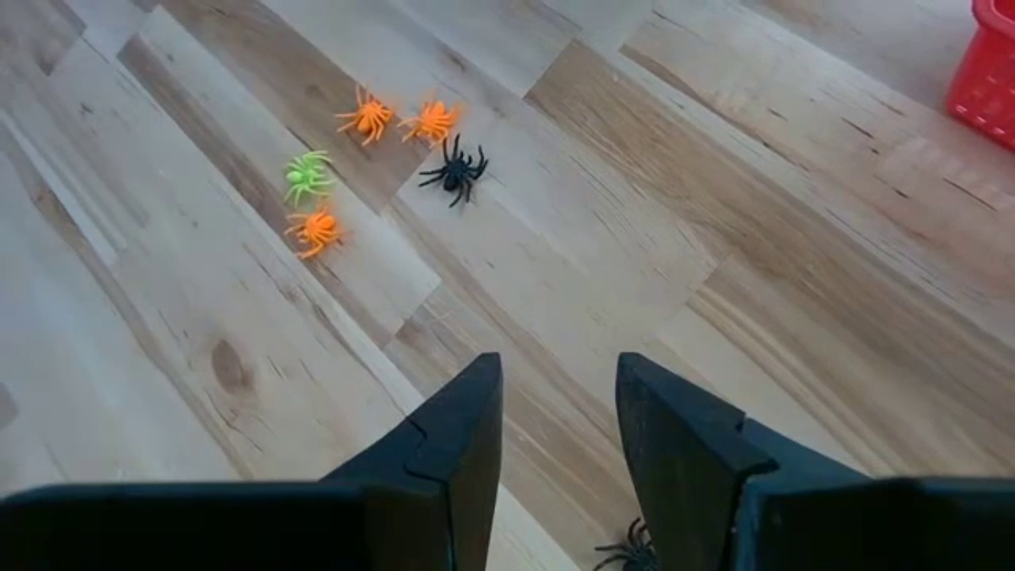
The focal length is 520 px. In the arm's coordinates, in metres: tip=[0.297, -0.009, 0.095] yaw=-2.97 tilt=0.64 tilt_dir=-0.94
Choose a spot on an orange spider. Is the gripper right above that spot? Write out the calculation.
Orange spider: at (371, 116)
Going straight down, the gripper lands at: (628, 386)
Offset right in the picture ≈ -0.124 m
Offset up in the picture ≈ 0.136 m
Picture right, in the arm's axes = (cos(yaw), sin(yaw)) = (cos(-2.97), sin(-2.97)) = (-0.985, -0.171)
Picture up, in the arm's axes = (-sin(yaw), cos(yaw)) = (0.171, -0.985)
Move = offset right × picture right + offset up × picture up = -0.124 × (-0.985, -0.171) + 0.136 × (0.171, -0.985) = (0.145, -0.113) m
Target = tip + move = (0.297, -0.009) + (0.145, -0.113) = (0.442, -0.122) m
Distance to move = √(0.145² + (-0.113)²) = 0.184 m
Lined up (within 0.02 m)? 0.184 ≥ 0.02, so no
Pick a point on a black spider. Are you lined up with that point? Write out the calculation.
Black spider: at (460, 173)
Going straight down, the gripper lands at: (628, 386)
Offset right in the picture ≈ -0.074 m
Offset up in the picture ≈ 0.100 m
Picture right, in the arm's axes = (cos(yaw), sin(yaw)) = (cos(-2.97), sin(-2.97)) = (-0.985, -0.171)
Picture up, in the arm's axes = (-sin(yaw), cos(yaw)) = (0.171, -0.985)
Move = offset right × picture right + offset up × picture up = -0.074 × (-0.985, -0.171) + 0.100 × (0.171, -0.985) = (0.090, -0.086) m
Target = tip + move = (0.297, -0.009) + (0.090, -0.086) = (0.387, -0.095) m
Distance to move = √(0.090² + (-0.086)²) = 0.124 m
Lined up (within 0.02 m)? 0.124 ≥ 0.02, so no
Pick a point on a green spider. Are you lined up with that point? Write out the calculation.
Green spider: at (305, 172)
Going straight down, the gripper lands at: (628, 386)
Offset right in the picture ≈ -0.162 m
Offset up in the picture ≈ 0.111 m
Picture right, in the arm's axes = (cos(yaw), sin(yaw)) = (cos(-2.97), sin(-2.97)) = (-0.985, -0.171)
Picture up, in the arm's axes = (-sin(yaw), cos(yaw)) = (0.171, -0.985)
Move = offset right × picture right + offset up × picture up = -0.162 × (-0.985, -0.171) + 0.111 × (0.171, -0.985) = (0.179, -0.082) m
Target = tip + move = (0.297, -0.009) + (0.179, -0.082) = (0.476, -0.091) m
Distance to move = √(0.179² + (-0.082)²) = 0.197 m
Lined up (within 0.02 m)? 0.197 ≥ 0.02, so no
